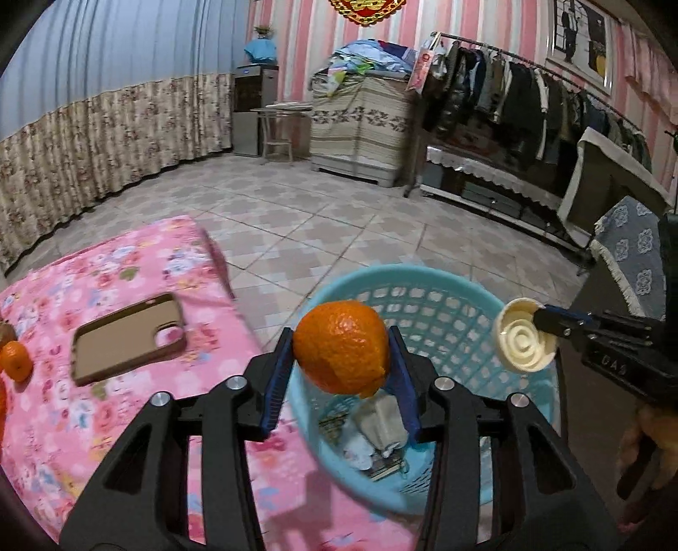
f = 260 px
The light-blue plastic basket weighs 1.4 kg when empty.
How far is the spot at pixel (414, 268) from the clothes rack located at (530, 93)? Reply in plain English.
About 184.9 cm apart.

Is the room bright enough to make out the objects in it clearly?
Yes, the room is well lit and the objects are easy to make out.

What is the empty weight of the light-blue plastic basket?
1.4 kg

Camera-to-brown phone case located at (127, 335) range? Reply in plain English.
Maybe 19.3 cm.

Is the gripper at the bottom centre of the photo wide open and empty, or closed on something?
It is closed on a round orange fruit.

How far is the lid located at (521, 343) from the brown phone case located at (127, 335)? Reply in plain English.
Around 35.3 cm, point to point.

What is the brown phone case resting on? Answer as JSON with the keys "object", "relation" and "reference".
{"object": "brown phone case", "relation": "on", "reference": "pink floral cloth"}

